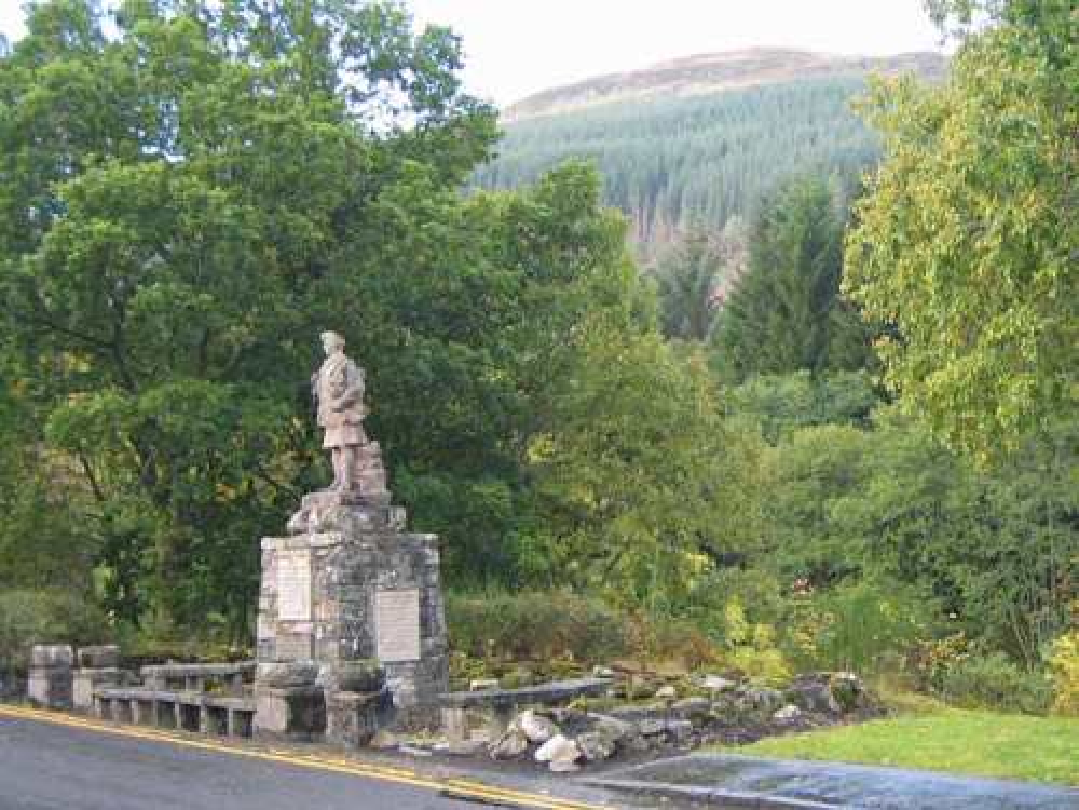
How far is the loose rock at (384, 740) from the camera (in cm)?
1632.8
